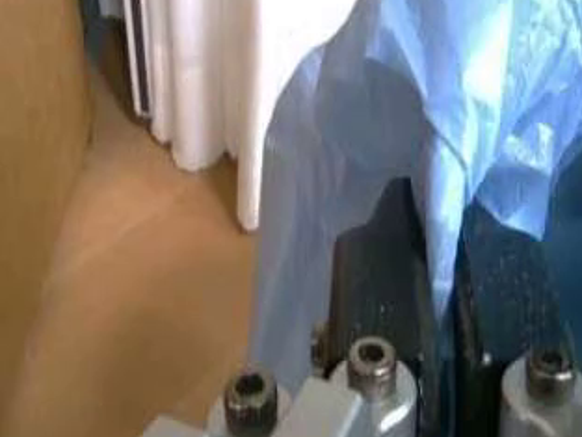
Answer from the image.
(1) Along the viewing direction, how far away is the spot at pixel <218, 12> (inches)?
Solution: That's 18.7 in.
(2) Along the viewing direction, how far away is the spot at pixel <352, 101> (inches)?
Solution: That's 5.0 in.
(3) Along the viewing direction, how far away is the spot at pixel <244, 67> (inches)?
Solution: That's 18.5 in.
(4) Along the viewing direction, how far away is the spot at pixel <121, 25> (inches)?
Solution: That's 26.3 in.
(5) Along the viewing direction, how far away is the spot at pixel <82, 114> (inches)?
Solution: That's 21.8 in.
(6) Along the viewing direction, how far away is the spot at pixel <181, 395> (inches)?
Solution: That's 19.3 in.
